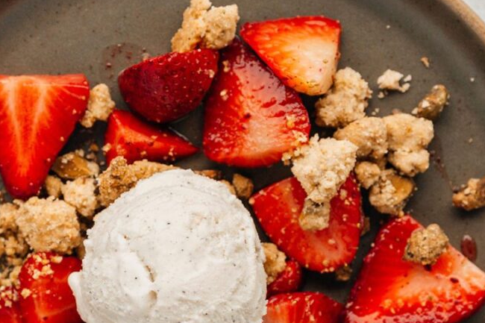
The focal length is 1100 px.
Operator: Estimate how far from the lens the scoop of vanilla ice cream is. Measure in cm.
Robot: 31.8 centimetres.
